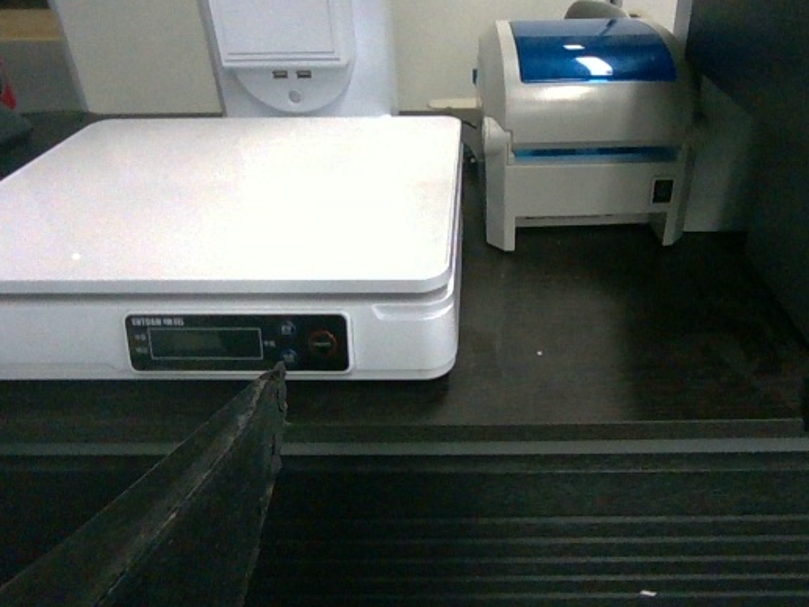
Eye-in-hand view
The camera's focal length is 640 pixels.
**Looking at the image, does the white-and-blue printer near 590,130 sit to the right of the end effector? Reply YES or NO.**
YES

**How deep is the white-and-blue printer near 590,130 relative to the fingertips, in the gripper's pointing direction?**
40.4 centimetres

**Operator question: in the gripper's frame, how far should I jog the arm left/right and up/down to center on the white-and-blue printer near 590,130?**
7.3 centimetres right, 10.3 centimetres down

